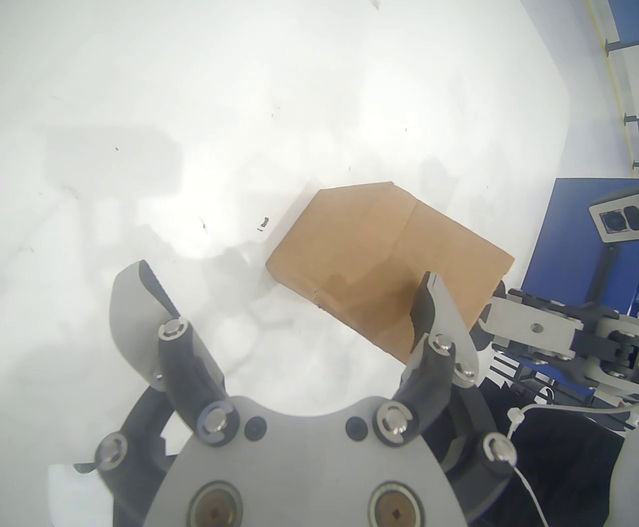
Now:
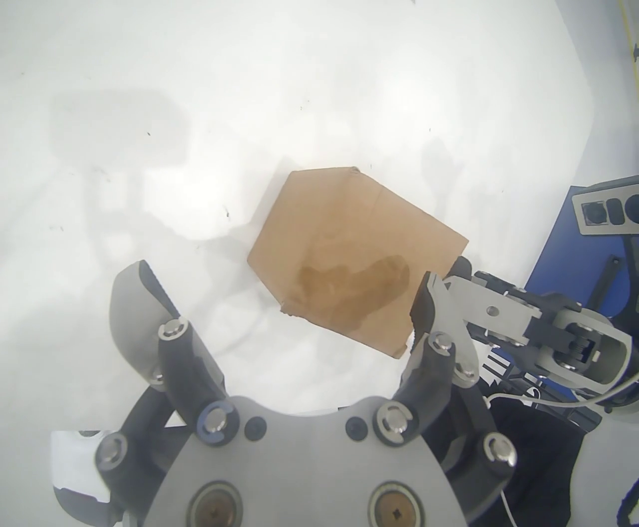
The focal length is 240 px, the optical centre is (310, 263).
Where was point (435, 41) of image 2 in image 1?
[401, 44]
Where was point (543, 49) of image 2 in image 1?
[512, 45]
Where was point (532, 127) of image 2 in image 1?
[510, 121]
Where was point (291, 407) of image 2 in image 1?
hidden
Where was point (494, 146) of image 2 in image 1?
[474, 143]
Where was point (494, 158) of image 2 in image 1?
[475, 155]
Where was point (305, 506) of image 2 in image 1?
on the gripper
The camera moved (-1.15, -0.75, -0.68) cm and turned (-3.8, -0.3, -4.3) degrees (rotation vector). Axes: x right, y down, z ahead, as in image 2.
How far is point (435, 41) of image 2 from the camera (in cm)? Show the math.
Same point in image 1: (401, 44)
Lens distortion: too large to triangulate
Depth: about 19.6 cm
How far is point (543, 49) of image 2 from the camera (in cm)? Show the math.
Same point in image 1: (512, 45)
Lens distortion: too large to triangulate
Depth: about 26.4 cm
